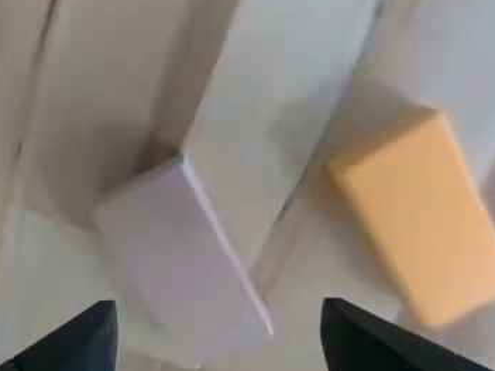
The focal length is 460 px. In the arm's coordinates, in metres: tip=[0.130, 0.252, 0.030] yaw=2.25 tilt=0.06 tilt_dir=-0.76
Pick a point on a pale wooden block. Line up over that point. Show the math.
Pale wooden block: at (184, 261)
Where the gripper would land: (222, 253)
Error right in the picture: about -0.012 m
Error up in the picture: about -0.003 m
Picture right, in the arm's axes = (cos(yaw), sin(yaw)) = (cos(2.25), sin(2.25)) = (-0.628, 0.778)
Picture up, in the arm's axes = (-sin(yaw), cos(yaw)) = (-0.778, -0.628)
Move = error right * picture right + error up * picture up = -0.012 * (-0.628, 0.778) + (-0.003) * (-0.778, -0.628) = (0.010, -0.007) m
New position = tip + move = (0.130, 0.252) + (0.010, -0.007) = (0.140, 0.245) m
Distance to move = sqrt(0.010^2 + (-0.007)^2) = 0.012 m
Already lined up (within 0.02 m)? 0.012 < 0.02, so yes
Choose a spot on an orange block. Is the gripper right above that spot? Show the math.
Orange block: at (423, 216)
Where the gripper would land: (222, 253)
Error right in the picture: about 0.057 m
Error up in the picture: about 0.015 m
Picture right, in the arm's axes = (cos(yaw), sin(yaw)) = (cos(2.25), sin(2.25)) = (-0.628, 0.778)
Picture up, in the arm's axes = (-sin(yaw), cos(yaw)) = (-0.778, -0.628)
Move = error right * picture right + error up * picture up = 0.057 * (-0.628, 0.778) + 0.015 * (-0.778, -0.628) = (-0.047, 0.035) m
New position = tip + move = (0.130, 0.252) + (-0.047, 0.035) = (0.083, 0.287) m
Distance to move = sqrt((-0.047)^2 + 0.035^2) = 0.059 m
Lined up (within 0.02 m)? 0.059 >= 0.02, so no
